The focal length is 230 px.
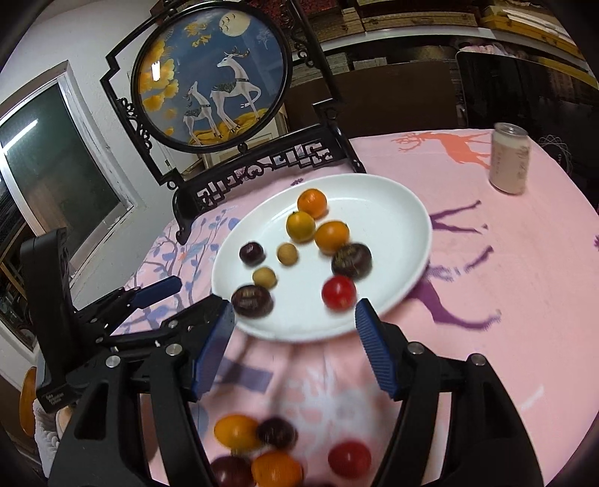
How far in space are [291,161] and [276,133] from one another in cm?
78.5

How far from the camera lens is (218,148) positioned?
0.390 meters

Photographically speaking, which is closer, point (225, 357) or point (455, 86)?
point (225, 357)

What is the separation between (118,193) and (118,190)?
0.058ft

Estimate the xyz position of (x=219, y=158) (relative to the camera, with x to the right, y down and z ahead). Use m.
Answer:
(-0.477, -0.537, 1.314)

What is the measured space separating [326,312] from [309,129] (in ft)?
1.077

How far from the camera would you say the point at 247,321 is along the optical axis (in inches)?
8.25

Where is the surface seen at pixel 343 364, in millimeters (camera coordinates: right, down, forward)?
(39, 99, 170)

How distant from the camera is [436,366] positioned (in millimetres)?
64

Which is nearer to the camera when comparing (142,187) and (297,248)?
(297,248)

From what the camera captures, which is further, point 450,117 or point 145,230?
point 145,230

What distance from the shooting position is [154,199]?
116.6cm

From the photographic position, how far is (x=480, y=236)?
0.195 m

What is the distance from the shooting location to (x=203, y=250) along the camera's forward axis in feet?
1.251

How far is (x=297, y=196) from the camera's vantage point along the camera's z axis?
0.351 meters

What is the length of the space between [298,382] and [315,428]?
45mm

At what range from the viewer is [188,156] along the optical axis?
1327mm

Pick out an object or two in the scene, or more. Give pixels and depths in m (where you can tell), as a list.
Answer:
- white plate [404, 210]: 0.244 m
- carved screen stand [262, 169]: 0.435 m
- pink-clothed tabletop [505, 262]
- can [510, 161]
